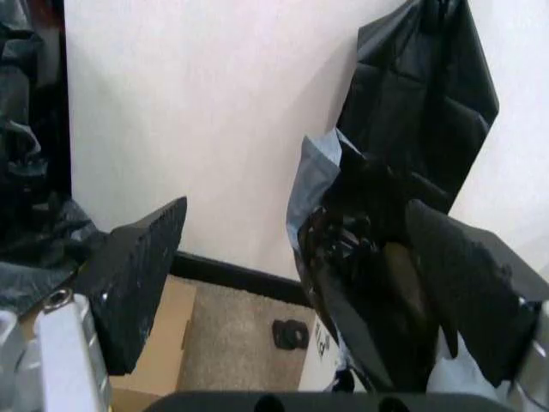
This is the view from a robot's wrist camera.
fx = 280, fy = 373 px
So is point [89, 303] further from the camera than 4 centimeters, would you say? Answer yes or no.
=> yes
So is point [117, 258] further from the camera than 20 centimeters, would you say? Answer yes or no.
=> no
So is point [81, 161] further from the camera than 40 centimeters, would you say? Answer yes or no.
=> yes
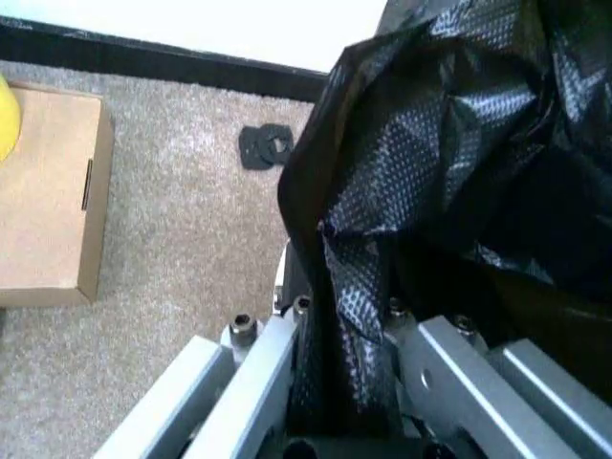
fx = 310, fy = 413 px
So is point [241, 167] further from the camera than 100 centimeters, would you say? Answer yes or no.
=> no
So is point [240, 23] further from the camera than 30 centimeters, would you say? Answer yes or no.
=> yes
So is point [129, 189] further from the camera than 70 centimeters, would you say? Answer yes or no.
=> no
